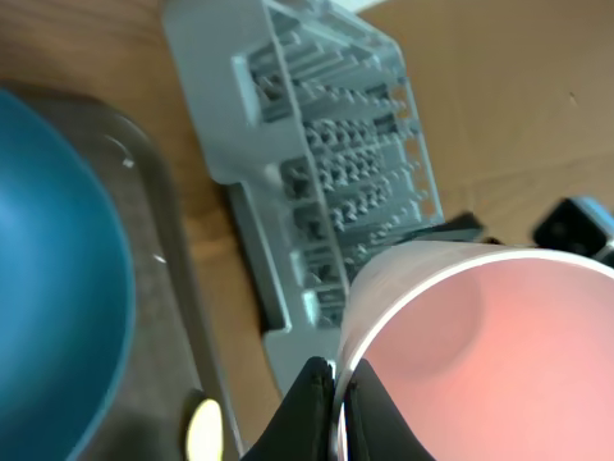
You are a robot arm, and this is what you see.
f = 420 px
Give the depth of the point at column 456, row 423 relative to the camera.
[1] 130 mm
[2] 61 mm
1

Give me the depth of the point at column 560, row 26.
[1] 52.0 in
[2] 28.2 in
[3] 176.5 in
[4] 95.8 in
2

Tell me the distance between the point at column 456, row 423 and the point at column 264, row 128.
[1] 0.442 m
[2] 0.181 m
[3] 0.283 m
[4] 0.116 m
3

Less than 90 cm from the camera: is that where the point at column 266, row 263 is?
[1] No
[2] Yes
2

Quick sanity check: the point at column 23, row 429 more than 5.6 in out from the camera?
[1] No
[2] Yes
2

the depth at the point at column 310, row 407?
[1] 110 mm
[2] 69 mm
2

